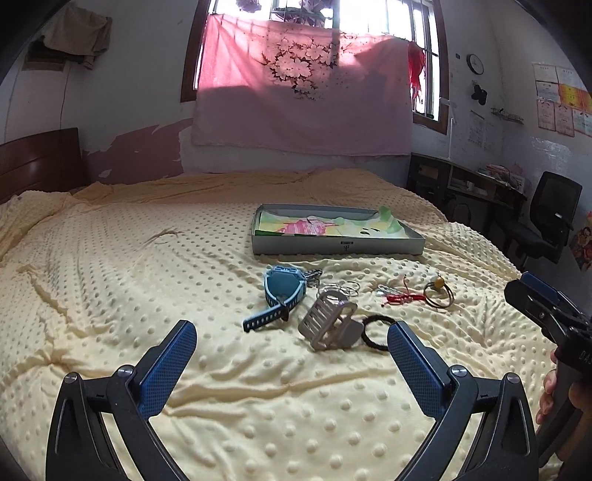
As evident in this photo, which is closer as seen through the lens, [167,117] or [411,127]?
[167,117]

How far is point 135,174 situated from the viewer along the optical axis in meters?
1.169

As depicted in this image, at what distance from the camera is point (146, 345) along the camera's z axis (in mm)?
180

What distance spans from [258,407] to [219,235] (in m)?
0.358

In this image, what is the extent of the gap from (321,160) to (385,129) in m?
0.464

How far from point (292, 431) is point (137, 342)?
0.561ft

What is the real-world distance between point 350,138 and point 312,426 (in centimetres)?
138.4

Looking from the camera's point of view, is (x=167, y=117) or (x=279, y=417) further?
(x=167, y=117)

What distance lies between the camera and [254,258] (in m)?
0.384

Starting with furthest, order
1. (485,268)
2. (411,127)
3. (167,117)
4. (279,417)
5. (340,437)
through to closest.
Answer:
(411,127), (167,117), (485,268), (279,417), (340,437)

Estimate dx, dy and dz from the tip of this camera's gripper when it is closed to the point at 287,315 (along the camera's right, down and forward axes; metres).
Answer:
(-0.006, 0.032, 0.125)

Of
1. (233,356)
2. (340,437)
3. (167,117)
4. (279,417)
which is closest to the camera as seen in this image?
(340,437)

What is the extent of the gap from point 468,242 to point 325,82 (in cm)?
116.9

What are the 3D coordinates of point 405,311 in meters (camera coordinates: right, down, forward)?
(0.149, 0.071, 0.269)

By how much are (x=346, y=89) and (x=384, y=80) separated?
281 mm

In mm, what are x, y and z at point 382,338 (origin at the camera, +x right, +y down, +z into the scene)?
(98, 88, 226)

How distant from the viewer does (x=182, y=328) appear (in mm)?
97

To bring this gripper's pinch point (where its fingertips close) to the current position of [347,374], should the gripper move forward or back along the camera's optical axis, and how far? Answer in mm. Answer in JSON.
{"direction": "forward", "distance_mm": 42}

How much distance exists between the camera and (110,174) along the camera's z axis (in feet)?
3.705

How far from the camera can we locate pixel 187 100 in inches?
39.49

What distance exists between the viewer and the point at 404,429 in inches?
4.61

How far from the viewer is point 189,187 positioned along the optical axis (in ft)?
3.454

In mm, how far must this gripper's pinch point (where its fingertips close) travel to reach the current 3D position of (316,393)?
85

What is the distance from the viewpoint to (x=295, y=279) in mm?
296

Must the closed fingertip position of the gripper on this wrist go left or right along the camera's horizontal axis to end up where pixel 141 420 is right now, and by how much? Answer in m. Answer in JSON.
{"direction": "left", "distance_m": 0.042}

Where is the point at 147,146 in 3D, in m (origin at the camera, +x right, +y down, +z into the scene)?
(-0.918, -0.703, 1.102)

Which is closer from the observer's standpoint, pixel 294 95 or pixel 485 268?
pixel 485 268
